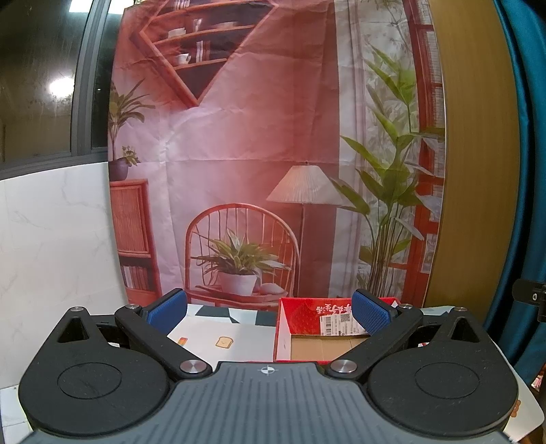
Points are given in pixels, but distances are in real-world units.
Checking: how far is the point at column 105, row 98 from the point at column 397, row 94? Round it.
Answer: Roughly 136 cm in a straight line.
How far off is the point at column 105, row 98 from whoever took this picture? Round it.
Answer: I'd say 102 cm.
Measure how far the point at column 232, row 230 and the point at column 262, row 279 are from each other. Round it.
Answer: Roughly 21 cm.
